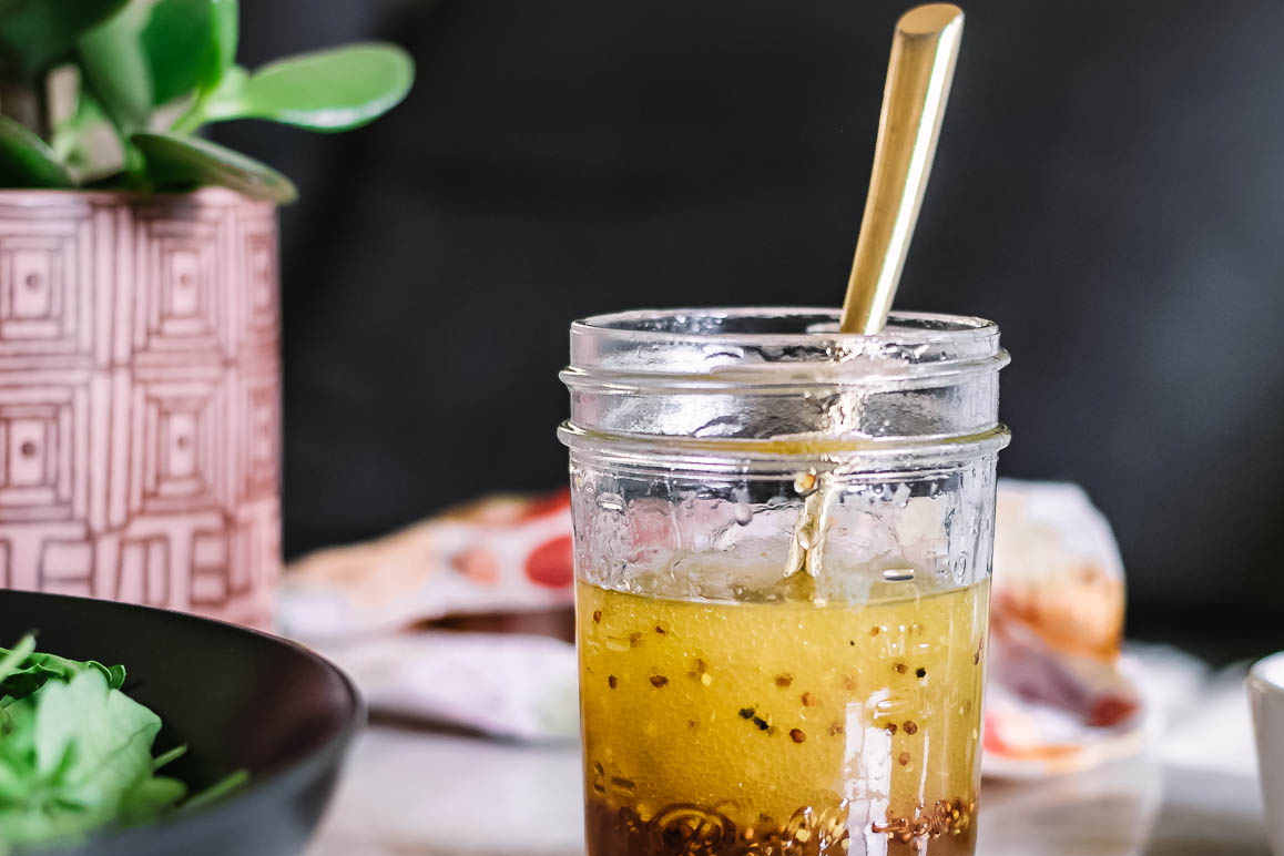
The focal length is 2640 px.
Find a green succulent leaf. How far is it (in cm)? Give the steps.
Pixel: (319, 89)
Edge pixels: (204, 109), (411, 72)
Apparent size = √((411 - 204)² + (109 - 72)²) = 210 px
True size ≈ 4.2 cm
Depth = focal length · true size / apparent size = 2640 · 4.2 / 210 = 52.8 cm
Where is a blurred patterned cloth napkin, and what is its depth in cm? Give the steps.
Pixel: (520, 662)
Edge pixels: (279, 610), (1184, 662)
Apparent size = √((1184 - 279)² + (662 - 610)²) = 906 px
True size ≈ 20.9 cm
Depth = focal length · true size / apparent size = 2640 · 20.9 / 906 = 60.9 cm
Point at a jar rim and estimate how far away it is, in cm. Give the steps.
Pixel: (772, 350)
Edge pixels: (570, 353), (1008, 353)
Apparent size = 1008 - 570 = 438 px
True size ≈ 6.8 cm
Depth = focal length · true size / apparent size = 2640 · 6.8 / 438 = 41.0 cm
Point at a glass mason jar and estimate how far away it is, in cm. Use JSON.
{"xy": [783, 629], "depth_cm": 40.3}
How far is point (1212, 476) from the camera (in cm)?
72.5
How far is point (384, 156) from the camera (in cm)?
80.1
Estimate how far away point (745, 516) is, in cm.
40.8
